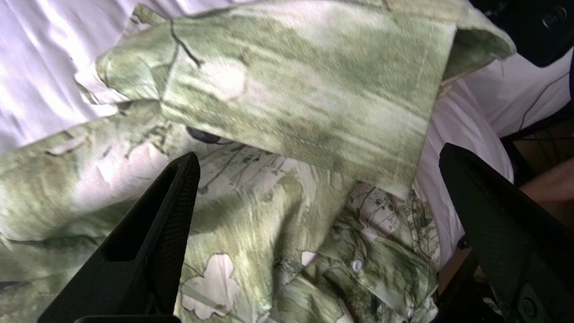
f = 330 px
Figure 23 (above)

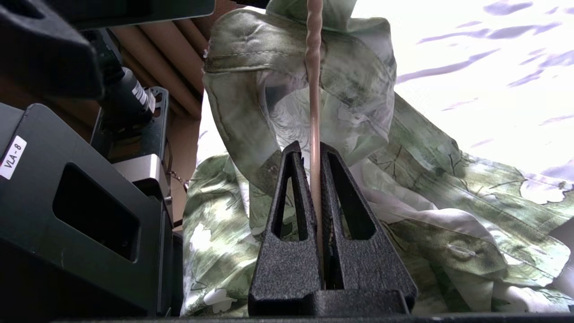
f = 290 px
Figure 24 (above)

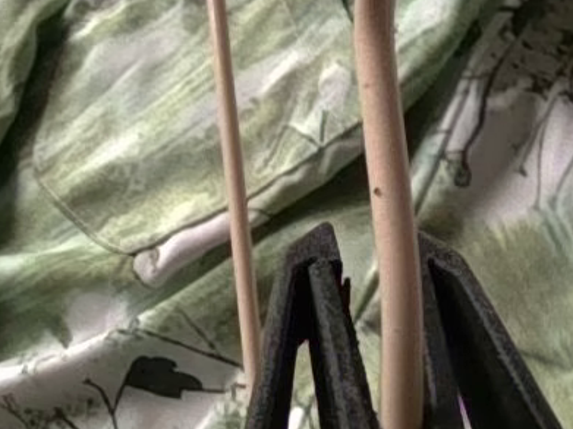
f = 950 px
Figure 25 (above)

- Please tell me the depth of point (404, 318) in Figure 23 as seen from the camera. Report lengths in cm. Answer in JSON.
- {"result_cm": 36}
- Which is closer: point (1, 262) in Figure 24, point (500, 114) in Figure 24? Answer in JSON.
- {"result": "point (1, 262) in Figure 24"}
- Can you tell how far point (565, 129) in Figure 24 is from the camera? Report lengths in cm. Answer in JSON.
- {"result_cm": 27}
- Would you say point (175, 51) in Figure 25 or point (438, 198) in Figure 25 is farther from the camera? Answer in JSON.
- {"result": "point (175, 51) in Figure 25"}
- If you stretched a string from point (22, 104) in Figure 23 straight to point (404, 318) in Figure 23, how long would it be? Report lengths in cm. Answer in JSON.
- {"result_cm": 42}
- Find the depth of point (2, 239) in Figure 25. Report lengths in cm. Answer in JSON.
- {"result_cm": 32}
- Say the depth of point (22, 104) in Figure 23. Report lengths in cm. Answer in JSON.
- {"result_cm": 27}
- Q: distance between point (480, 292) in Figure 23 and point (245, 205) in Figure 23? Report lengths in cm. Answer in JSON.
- {"result_cm": 36}
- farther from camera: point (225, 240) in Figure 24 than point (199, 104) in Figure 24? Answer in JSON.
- {"result": false}
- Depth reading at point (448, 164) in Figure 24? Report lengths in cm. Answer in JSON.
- {"result_cm": 28}
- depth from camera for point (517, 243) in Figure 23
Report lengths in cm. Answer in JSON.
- {"result_cm": 9}
